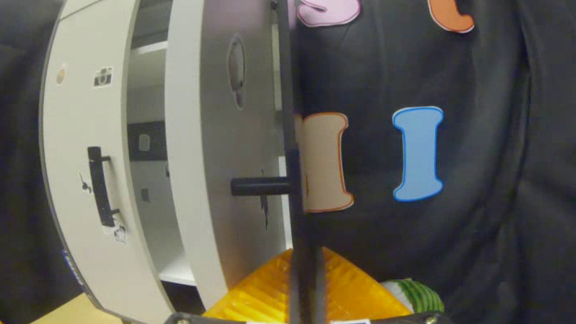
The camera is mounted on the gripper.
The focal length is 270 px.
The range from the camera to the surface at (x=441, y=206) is 67.2 centimeters.
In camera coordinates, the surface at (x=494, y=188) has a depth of 64.6 centimeters.
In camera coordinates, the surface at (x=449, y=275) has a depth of 72.4 centimeters.
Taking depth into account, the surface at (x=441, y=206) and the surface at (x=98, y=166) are 82.9 centimeters apart.
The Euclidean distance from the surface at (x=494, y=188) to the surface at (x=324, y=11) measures 81.3 centimeters.
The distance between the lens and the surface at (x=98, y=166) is 29.9 centimeters.
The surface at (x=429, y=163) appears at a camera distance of 65.4 centimeters.
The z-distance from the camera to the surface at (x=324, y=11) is 60.4 centimeters.
